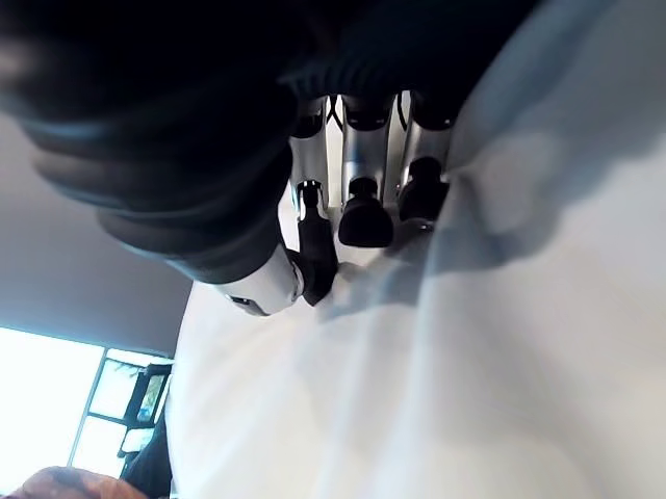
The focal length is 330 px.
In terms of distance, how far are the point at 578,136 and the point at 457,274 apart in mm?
41

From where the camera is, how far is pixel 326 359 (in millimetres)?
116

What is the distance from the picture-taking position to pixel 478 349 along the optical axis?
79mm

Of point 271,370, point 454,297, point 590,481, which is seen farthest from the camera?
point 271,370

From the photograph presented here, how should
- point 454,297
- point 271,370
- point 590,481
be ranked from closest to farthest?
point 590,481 → point 454,297 → point 271,370

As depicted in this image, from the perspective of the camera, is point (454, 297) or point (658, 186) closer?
point (658, 186)

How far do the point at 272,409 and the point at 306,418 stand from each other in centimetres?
1.9

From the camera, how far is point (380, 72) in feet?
0.262

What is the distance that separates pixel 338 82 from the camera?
0.083 meters

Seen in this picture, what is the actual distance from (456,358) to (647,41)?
8.0 centimetres

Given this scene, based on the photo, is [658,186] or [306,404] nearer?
[658,186]

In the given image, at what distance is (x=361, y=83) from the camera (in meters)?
0.083

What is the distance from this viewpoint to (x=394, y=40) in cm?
7.2

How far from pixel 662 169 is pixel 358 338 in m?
0.083

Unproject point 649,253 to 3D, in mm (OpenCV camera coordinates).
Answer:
(62, -2, 61)

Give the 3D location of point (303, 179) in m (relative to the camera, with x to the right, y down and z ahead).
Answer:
(-0.005, -0.033, 0.124)

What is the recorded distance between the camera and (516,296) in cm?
7.9

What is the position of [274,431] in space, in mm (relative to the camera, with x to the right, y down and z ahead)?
(-15, 60, 118)

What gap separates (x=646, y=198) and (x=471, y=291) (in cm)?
3.8

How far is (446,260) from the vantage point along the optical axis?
9.2cm

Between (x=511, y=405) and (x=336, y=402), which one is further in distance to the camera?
(x=336, y=402)

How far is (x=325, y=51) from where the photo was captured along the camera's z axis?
61mm

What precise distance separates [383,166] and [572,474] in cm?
9.5
